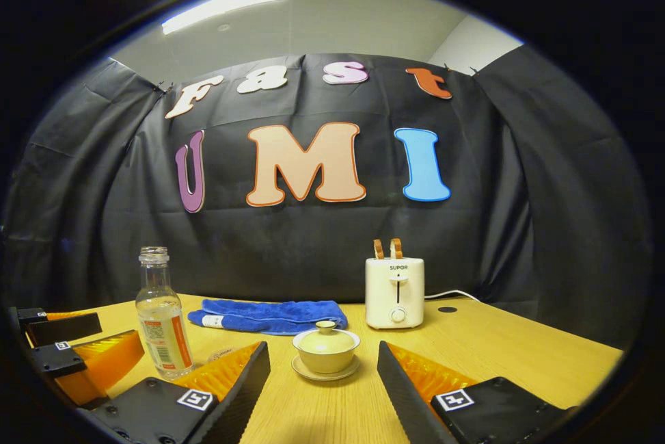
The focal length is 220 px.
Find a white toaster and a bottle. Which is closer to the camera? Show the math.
White toaster: at (395, 293), depth ≈ 41.8 cm
Bottle: at (161, 316), depth ≈ 17.8 cm
Compare the depths: 17.8 < 41.8
Closer to the camera: bottle
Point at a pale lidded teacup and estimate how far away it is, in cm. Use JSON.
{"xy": [325, 347], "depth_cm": 24.2}
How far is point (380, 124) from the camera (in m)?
0.612
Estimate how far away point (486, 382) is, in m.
0.063
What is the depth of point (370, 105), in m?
0.612
